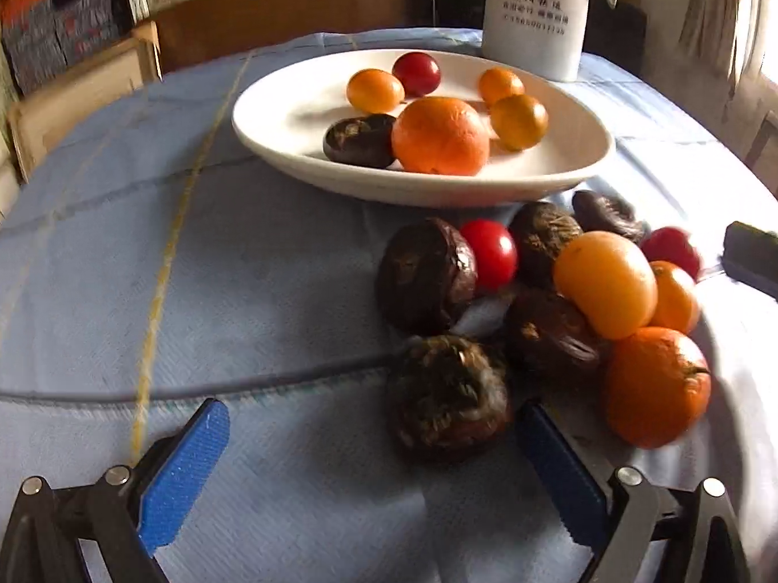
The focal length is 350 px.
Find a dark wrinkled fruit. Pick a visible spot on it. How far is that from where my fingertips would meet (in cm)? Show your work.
Where the fingertips would meet: pixel (370, 395), depth ≈ 13.1 cm
Dark wrinkled fruit: pixel (426, 275), depth ≈ 11.7 cm
Forward = object depth - fingertip depth = 11.7 - 13.1 = -1.4 cm
Right of the fingertips ≈ 1.9 cm
Down from the fingertips ≈ -4.4 cm
Straight-line distance = sqrt(forward^2 + right^2 + down^2) = sqrt((-1.4)^2 + 1.9^2 + (-4.4)^2) = 5.0 cm
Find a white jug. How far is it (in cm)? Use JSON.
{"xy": [540, 30], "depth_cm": 29.1}
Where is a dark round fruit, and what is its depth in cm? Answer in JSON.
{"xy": [359, 140], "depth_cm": 17.1}
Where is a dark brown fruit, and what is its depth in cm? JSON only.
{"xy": [543, 228], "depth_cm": 13.8}
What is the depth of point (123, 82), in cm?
72.0
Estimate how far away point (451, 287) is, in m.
0.113
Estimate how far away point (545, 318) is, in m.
0.100
